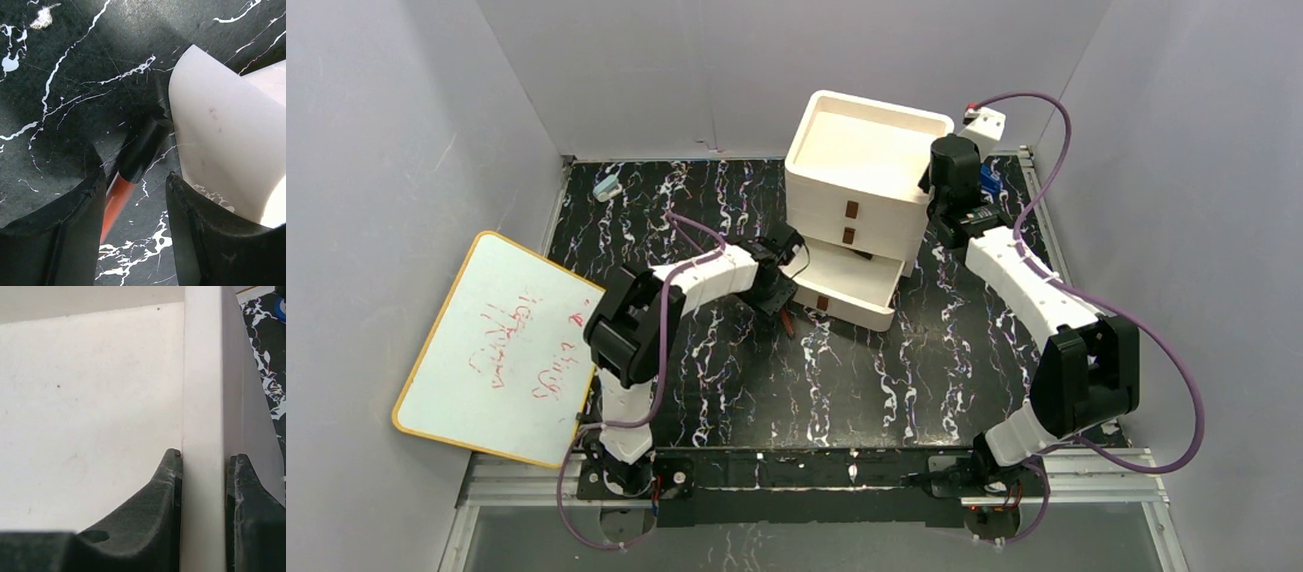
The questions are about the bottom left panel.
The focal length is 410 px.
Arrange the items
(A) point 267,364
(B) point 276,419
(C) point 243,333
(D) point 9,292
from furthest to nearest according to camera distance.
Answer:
(A) point 267,364
(B) point 276,419
(D) point 9,292
(C) point 243,333

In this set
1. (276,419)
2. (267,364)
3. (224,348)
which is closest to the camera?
(224,348)

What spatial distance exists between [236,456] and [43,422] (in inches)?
3.84

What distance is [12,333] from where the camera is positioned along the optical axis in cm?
22.0

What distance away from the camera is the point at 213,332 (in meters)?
0.137

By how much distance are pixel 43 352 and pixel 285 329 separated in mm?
323

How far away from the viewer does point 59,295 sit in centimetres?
19.9

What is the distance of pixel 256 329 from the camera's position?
45.9 centimetres

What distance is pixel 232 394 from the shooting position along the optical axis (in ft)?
0.468

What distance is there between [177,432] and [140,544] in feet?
0.335

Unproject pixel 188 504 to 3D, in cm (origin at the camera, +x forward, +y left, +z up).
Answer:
(12.2, -1.4, -2.2)

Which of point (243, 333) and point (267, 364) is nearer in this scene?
point (243, 333)

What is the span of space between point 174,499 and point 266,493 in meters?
0.024

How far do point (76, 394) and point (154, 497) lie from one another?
0.104 meters

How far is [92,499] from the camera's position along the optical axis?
17.7 cm

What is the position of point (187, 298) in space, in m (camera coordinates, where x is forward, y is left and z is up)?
(0.145, -0.016, 0.047)

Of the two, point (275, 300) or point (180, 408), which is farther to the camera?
point (275, 300)

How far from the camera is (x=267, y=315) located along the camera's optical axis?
0.460m

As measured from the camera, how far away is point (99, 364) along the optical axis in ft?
0.643

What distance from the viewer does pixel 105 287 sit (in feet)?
0.622

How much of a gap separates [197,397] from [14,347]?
4.73 inches

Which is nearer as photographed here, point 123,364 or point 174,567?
point 174,567

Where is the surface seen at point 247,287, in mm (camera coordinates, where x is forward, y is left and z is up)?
(487, -129, 176)
